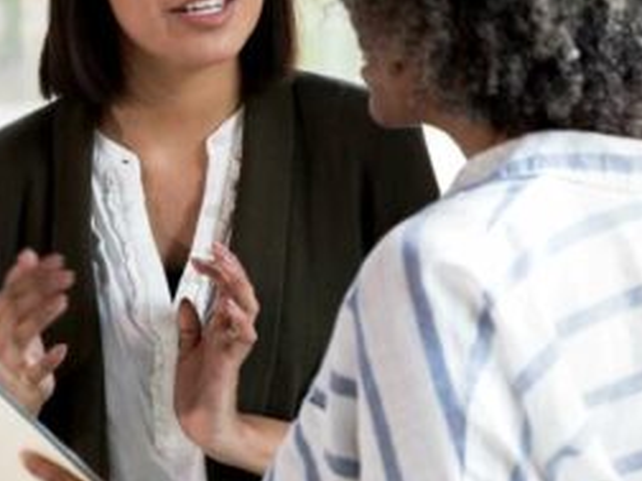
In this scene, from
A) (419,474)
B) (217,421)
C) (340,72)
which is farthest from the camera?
(340,72)

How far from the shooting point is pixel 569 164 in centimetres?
143

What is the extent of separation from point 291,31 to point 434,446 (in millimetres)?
1058

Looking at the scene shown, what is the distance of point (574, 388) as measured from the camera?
1371mm

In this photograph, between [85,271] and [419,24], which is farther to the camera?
[85,271]

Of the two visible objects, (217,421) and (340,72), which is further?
(340,72)

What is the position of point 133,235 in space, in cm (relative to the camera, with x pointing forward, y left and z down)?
(229, 16, 0)

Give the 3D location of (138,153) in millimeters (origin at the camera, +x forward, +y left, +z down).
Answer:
(2319, 162, -77)

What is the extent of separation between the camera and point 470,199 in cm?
140

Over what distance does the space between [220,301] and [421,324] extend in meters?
0.79

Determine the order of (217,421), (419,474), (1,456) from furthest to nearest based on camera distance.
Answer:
(217,421) → (1,456) → (419,474)

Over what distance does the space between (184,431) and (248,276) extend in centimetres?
15

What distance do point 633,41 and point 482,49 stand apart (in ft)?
0.27

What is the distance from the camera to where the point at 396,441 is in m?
1.35

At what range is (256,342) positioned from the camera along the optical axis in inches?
86.6

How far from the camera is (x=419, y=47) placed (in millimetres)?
1430

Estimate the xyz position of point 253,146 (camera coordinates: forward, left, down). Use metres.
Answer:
(2.27, 0.06, -0.08)

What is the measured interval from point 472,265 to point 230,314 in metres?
0.77

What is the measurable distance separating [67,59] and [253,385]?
0.34 metres

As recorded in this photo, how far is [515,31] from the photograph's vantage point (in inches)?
55.6

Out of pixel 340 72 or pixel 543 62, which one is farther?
pixel 340 72

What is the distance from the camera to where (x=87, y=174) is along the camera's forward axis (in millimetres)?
2295

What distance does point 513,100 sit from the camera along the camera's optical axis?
143 centimetres
